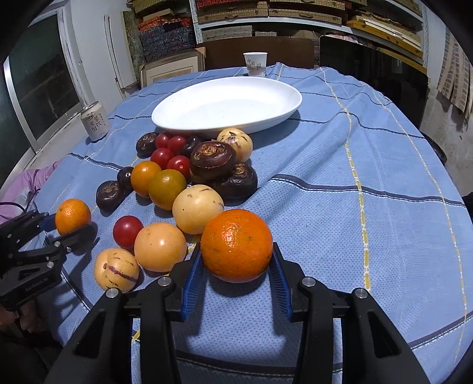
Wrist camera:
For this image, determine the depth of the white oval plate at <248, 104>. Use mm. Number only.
298
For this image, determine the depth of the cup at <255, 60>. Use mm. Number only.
417
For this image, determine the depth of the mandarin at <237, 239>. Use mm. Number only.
98
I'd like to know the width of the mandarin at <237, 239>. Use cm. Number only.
4.3
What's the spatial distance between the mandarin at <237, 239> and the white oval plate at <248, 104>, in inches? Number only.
11.1
